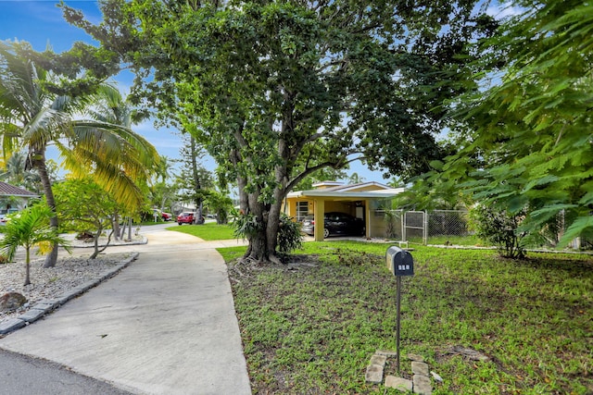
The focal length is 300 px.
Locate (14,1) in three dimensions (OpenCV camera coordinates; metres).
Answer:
(-6.18, -4.30, 6.66)

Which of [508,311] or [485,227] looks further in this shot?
[485,227]

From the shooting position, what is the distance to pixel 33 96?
25.2 ft

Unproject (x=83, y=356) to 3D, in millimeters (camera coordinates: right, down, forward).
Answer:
(-2346, 1759, 3354)

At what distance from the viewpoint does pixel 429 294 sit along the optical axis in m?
5.49

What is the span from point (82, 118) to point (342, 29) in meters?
7.71

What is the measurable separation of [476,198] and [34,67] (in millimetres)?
10077

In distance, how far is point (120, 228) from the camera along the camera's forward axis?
17438 millimetres

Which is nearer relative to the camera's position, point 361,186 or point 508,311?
point 508,311

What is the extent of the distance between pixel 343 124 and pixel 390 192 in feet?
23.8

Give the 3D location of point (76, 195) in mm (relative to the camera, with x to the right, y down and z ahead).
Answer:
(-6025, -51, 8320)

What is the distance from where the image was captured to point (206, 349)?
11.6ft

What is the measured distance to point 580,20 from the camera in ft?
8.04

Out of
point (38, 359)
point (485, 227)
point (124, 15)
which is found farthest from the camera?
point (485, 227)

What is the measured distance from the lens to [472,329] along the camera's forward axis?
13.0 ft

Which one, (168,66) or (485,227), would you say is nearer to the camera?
(168,66)

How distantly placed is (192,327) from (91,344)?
1.16 m

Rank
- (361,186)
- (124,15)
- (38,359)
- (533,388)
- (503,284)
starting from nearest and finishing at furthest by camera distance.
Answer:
(533,388), (38,359), (503,284), (124,15), (361,186)

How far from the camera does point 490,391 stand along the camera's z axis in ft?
8.79

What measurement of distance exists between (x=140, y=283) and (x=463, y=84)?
7207 millimetres

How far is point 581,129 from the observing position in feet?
9.25

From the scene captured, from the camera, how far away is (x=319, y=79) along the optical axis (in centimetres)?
707

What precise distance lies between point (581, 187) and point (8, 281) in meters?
9.70
